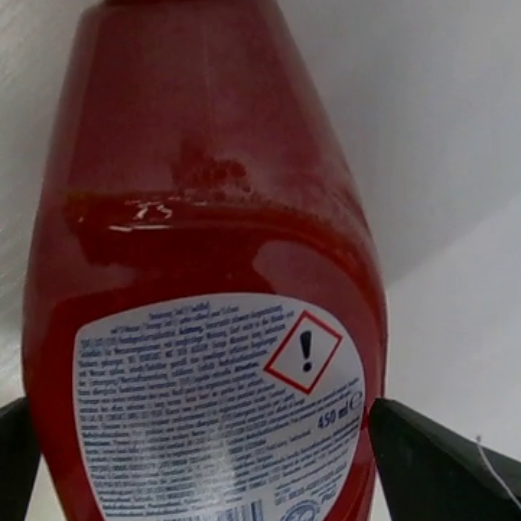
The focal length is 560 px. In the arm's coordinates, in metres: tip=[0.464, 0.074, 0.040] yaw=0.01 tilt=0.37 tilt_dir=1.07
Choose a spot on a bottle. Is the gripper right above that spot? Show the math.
Bottle: pixel (205, 348)
Spot straight below the gripper: (208, 415)
Error right in the picture ≈ -0.004 m
Error up in the picture ≈ 0.035 m
Picture right, in the arm's axes = (cos(yaw), sin(yaw)) = (cos(0.01), sin(0.01)) = (1.000, 0.010)
Picture up, in the arm's axes = (-sin(yaw), cos(yaw)) = (-0.010, 1.000)
Move = error right · picture right + error up · picture up = -0.004 · (1.000, 0.010) + 0.035 · (-0.010, 1.000) = (-0.004, 0.035) m
Goal = tip + move = (0.464, 0.074) + (-0.004, 0.035) = (0.460, 0.109) m
Length of the move = √((-0.004)² + 0.035²) = 0.035 m
Lined up (within 0.02 m)? 0.035 ≥ 0.02, so no
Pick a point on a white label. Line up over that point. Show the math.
White label: pixel (218, 401)
Spot straight below the gripper: (208, 415)
Error right in the picture ≈ -0.002 m
Error up in the picture ≈ 0.022 m
Picture right, in the arm's axes = (cos(yaw), sin(yaw)) = (cos(0.01), sin(0.01)) = (1.000, 0.010)
Picture up, in the arm's axes = (-sin(yaw), cos(yaw)) = (-0.010, 1.000)
Move = error right · picture right + error up · picture up = -0.002 · (1.000, 0.010) + 0.022 · (-0.010, 1.000) = (-0.002, 0.022) m
Goal = tip + move = (0.464, 0.074) + (-0.002, 0.022) = (0.462, 0.096) m
Length of the move = √((-0.002)² + 0.022²) = 0.022 m
Lined up before moving (within 0.02 m)? 0.022 ≥ 0.02, so no
